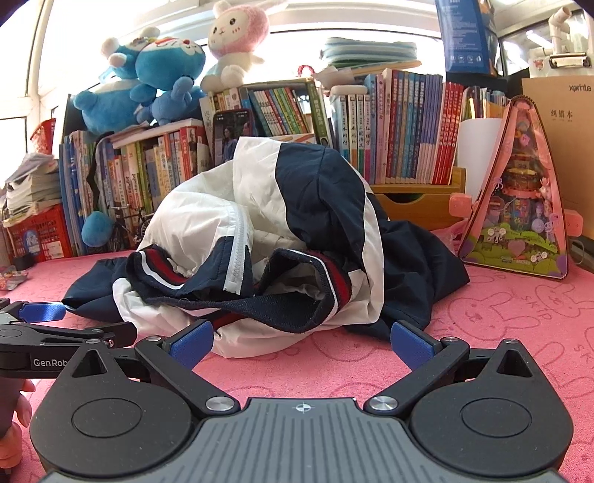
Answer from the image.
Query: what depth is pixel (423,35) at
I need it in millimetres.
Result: approximately 508 millimetres
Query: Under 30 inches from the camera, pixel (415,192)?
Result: yes
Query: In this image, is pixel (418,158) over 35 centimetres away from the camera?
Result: yes
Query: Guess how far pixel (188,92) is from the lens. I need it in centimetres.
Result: approximately 46.5 centimetres
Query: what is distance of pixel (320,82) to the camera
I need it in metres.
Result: approximately 0.451 metres
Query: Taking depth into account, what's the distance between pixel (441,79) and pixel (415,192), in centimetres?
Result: approximately 24.6 centimetres
